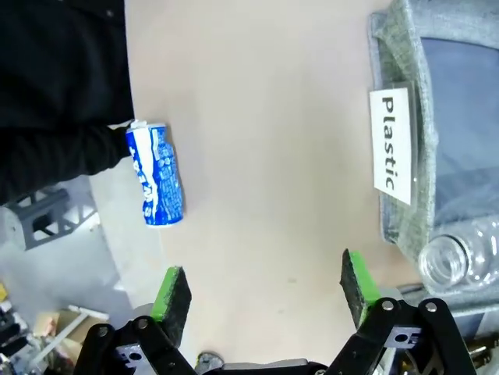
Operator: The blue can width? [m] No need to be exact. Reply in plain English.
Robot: The span of the blue can from edge to edge is 0.05 meters.
